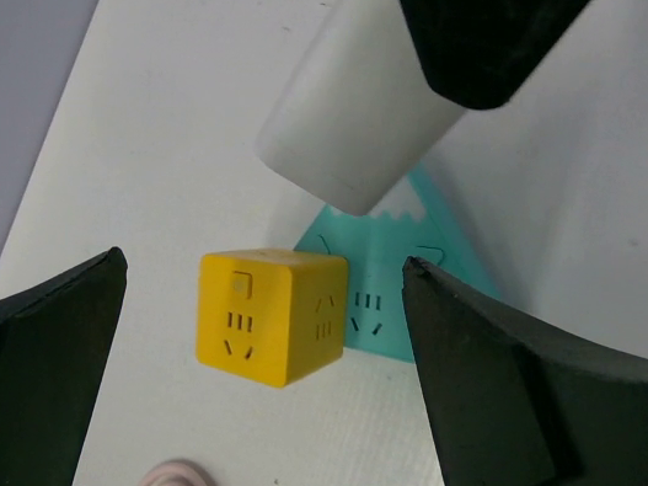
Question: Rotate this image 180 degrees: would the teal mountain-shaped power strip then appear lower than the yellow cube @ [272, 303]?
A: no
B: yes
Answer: B

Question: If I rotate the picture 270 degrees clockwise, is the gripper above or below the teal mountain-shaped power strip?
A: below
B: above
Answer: A

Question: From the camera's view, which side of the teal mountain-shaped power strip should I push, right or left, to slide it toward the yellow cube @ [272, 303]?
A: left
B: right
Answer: B

